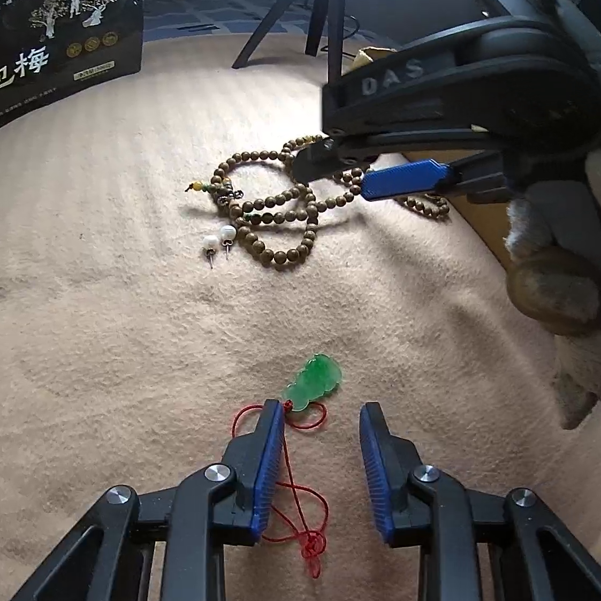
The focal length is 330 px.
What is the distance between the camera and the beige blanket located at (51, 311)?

5.0 inches

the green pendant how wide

0.6 inches

